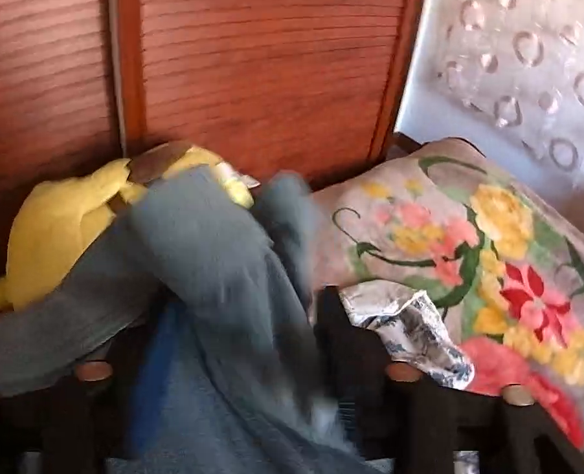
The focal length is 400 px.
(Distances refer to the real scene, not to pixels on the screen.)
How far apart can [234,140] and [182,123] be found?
148 millimetres

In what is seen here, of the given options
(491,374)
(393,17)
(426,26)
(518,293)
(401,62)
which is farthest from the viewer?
(426,26)

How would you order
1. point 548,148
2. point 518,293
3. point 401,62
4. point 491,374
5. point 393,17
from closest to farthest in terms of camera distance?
point 491,374
point 518,293
point 393,17
point 401,62
point 548,148

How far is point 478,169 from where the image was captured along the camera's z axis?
992 mm

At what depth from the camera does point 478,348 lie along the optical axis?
0.621 m

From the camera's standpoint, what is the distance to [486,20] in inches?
57.28

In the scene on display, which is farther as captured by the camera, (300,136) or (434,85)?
(434,85)

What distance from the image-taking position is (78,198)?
1.502 ft

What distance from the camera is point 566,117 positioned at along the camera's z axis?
4.393 feet

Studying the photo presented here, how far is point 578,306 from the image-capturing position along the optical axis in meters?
0.729

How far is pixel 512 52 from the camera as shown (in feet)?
4.674

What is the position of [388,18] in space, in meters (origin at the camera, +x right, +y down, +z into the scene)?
(0.262, -0.548, 0.893)

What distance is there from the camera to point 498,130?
163.5cm

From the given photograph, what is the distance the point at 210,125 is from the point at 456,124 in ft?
4.764

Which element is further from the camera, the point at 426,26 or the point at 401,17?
the point at 426,26

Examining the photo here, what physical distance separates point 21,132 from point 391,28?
904 mm

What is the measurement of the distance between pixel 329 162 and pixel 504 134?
1017mm

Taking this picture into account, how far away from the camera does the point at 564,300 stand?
0.736 meters

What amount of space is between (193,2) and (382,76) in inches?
24.30

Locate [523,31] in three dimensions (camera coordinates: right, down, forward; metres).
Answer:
(1.026, -0.836, 1.340)

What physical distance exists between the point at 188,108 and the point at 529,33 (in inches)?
58.67

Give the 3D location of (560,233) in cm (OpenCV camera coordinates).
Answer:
(70.2, 1.1, 87.3)

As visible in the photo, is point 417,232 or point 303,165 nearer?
point 417,232
